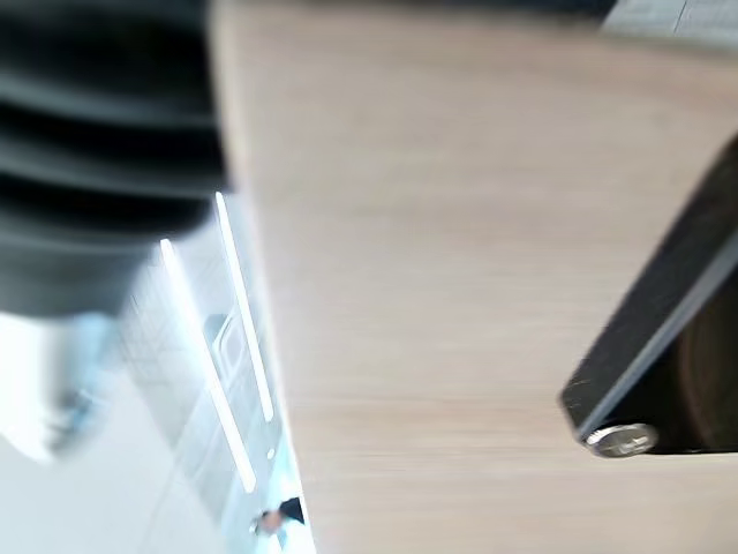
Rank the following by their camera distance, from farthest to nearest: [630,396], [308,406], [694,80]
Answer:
[308,406], [630,396], [694,80]

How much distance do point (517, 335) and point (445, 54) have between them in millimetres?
51

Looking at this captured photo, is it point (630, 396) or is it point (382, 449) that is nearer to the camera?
point (630, 396)

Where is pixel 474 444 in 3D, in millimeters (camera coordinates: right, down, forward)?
(33, 41, 98)

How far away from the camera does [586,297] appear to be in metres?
0.065

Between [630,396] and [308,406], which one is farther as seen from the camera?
[308,406]

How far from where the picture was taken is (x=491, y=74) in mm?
45

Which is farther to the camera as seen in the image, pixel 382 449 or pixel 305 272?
pixel 382 449

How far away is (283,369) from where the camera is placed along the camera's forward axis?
80 millimetres

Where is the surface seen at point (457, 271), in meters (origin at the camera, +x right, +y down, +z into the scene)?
(0.017, -0.004, 0.060)

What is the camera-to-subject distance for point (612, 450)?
0.266 feet

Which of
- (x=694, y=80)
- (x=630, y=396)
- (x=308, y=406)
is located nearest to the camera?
(x=694, y=80)

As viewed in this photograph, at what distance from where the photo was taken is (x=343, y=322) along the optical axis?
6.8 centimetres

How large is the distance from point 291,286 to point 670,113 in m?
0.060

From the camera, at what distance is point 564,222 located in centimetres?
5.6

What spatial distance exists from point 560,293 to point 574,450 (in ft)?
0.210

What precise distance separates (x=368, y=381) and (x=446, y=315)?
2.3 cm

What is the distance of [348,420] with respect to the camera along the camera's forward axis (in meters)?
0.088

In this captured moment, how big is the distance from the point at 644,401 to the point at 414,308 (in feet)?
0.154

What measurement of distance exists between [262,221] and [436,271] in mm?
29

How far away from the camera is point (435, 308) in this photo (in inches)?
2.65

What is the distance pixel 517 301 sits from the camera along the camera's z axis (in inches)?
2.60

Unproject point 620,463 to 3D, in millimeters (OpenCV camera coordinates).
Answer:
(80, 51, 108)
